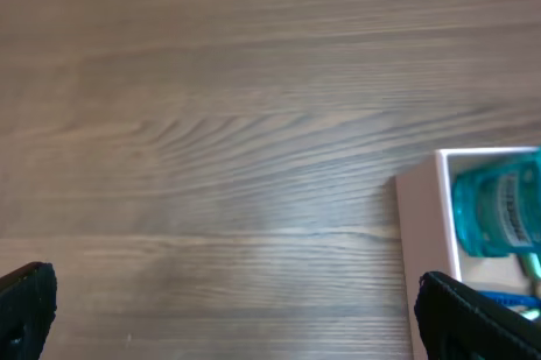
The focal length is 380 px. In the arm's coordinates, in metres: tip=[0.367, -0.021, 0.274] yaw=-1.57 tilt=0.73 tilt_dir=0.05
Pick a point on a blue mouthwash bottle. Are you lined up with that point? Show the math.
Blue mouthwash bottle: at (529, 198)
Where the gripper would land if it went straight down: (244, 265)
Error right in the picture ~ 0.199 m
Error up in the picture ~ 0.048 m
Picture right, in the arm's axes = (cos(yaw), sin(yaw)) = (cos(-1.57), sin(-1.57)) = (0.001, -1.000)
Picture up, in the arm's axes = (-sin(yaw), cos(yaw)) = (1.000, 0.001)
Move = error right * picture right + error up * picture up = 0.199 * (0.001, -1.000) + 0.048 * (1.000, 0.001) = (0.048, -0.199) m
New position = tip + move = (0.367, -0.021) + (0.048, -0.199) = (0.415, -0.220) m
Length of the move = sqrt(0.048**2 + (-0.199)**2) = 0.205 m
Lined up (within 0.02 m)? 0.205 >= 0.02, so no
